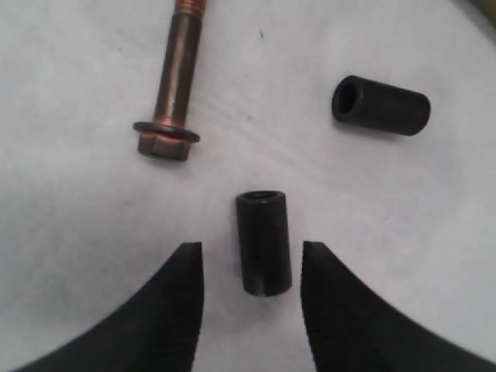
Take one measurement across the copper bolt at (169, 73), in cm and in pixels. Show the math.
Actual size: about 4.7 cm
Opposite edges: (165, 158), (172, 18)
Size in pixels = sqrt((172 - 165)^2 + (158 - 18)^2) = 140 px
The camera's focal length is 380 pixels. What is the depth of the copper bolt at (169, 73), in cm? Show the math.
Depth = focal length * actual size / size in pixels = 380 * 4.7 / 140 = 12.8 cm
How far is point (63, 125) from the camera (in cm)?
12.7
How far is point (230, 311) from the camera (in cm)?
15.5
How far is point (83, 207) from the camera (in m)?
0.13
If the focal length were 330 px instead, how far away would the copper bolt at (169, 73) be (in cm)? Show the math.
Depth = focal length * actual size / size in pixels = 330 * 4.7 / 140 = 11.1 cm
